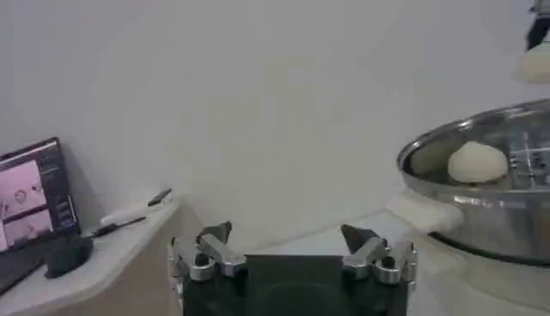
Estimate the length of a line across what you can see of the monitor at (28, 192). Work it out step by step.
Real span ≈ 24.3 cm
Edge pixels: (19, 150), (39, 240)
Apparent span = √((39 − 19)² + (240 − 150)²) = 92 px
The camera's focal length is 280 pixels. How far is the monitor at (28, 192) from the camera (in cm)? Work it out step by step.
Distance = focal length × real span / apparent span = 280 × 24.3 / 92 = 74.0 cm
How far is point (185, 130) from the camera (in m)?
0.716
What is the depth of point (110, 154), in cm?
74.5
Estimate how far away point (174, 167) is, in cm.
73.9
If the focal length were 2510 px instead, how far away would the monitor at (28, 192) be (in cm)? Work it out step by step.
Distance = focal length × real span / apparent span = 2510 × 24.3 / 92 = 663.0 cm
